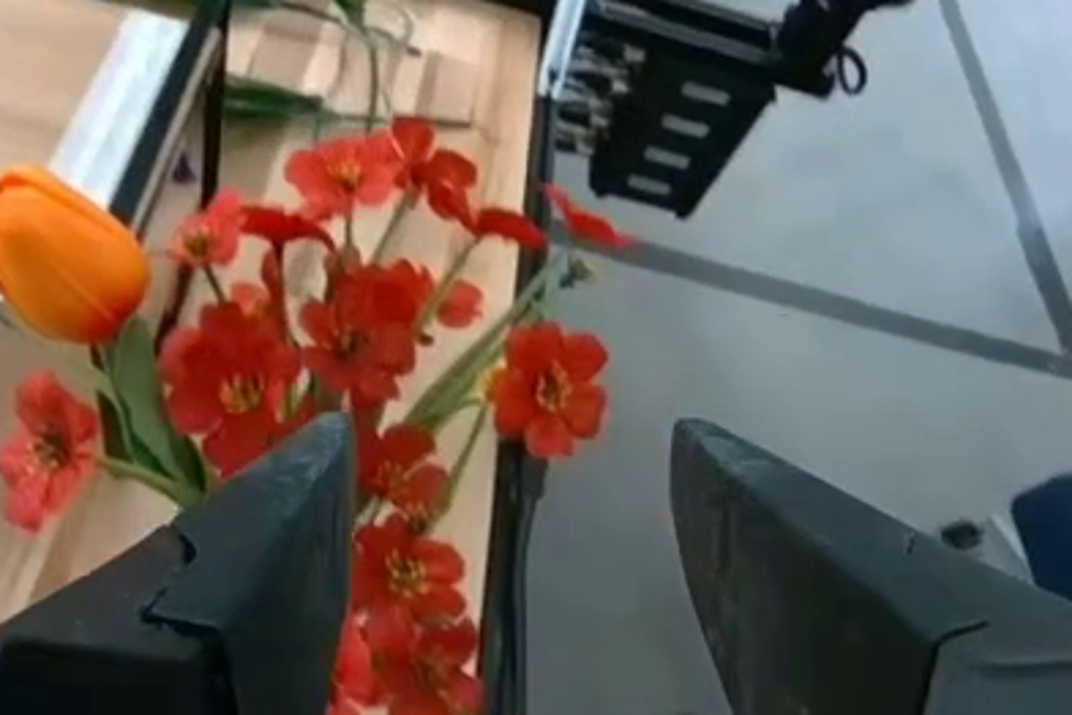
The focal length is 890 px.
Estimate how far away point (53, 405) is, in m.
0.203
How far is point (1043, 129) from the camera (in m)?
2.430
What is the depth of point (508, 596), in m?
0.483
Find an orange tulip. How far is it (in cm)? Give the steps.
Position in the image: (61, 257)
Edge pixels: (7, 297), (97, 206)
Size in pixels = sqrt((97 - 7)^2 + (297 - 206)^2) = 128 px
Physical size: about 2.9 cm
Distance from the camera = focal length * physical size / size in pixels = 890 * 2.9 / 128 = 20.2 cm
